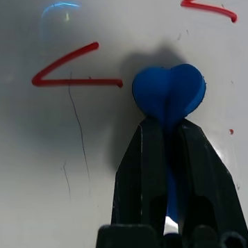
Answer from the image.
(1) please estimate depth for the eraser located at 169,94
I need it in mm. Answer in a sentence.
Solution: The eraser located at 169,94 appears at a camera distance of 117 millimetres.
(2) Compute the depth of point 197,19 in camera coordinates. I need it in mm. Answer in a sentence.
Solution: From where the picture was taken, point 197,19 is about 126 millimetres away.
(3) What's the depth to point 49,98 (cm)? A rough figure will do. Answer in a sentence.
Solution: From the lens, point 49,98 is about 13 centimetres away.
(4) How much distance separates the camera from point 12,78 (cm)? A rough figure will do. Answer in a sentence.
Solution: The camera sees point 12,78 at a depth of 12 centimetres.
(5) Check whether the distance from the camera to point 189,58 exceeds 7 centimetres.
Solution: Yes.
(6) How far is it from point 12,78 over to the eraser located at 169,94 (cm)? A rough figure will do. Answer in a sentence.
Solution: The distance of point 12,78 from the eraser located at 169,94 is about 7 centimetres.
